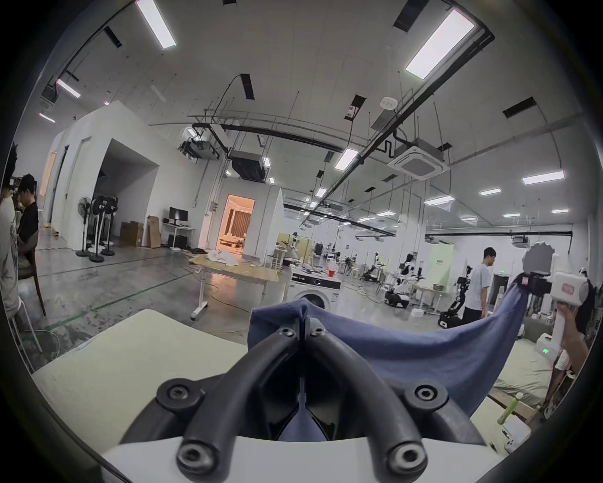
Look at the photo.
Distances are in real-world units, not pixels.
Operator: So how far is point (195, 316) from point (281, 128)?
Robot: 21.7 ft
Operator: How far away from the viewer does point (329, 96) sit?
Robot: 12.9 ft
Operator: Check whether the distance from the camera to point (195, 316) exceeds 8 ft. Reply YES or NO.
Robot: NO
